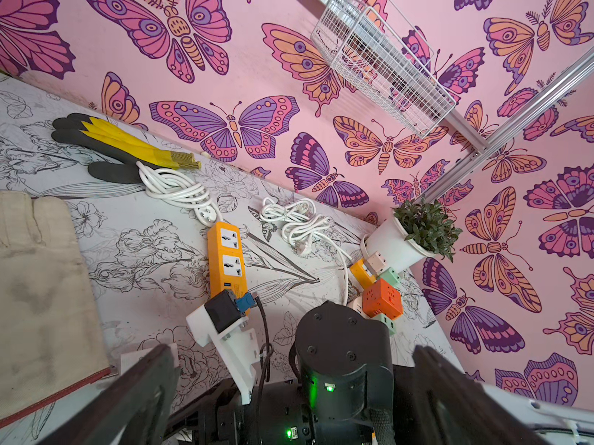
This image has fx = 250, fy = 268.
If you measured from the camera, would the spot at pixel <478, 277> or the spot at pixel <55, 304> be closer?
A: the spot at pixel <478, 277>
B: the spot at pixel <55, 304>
B
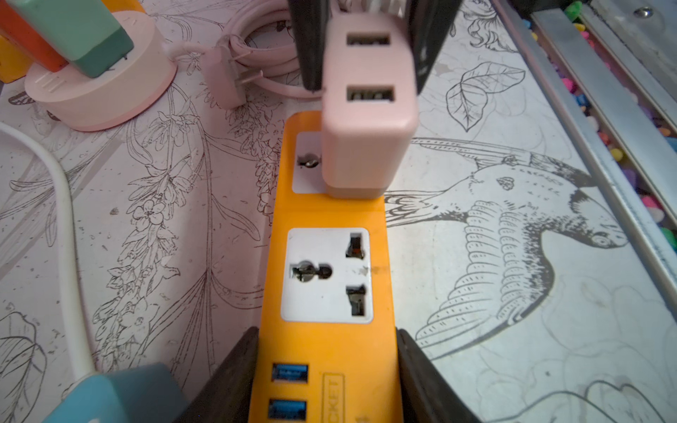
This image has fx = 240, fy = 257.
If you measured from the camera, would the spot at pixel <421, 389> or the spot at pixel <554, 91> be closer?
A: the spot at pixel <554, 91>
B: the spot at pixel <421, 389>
B
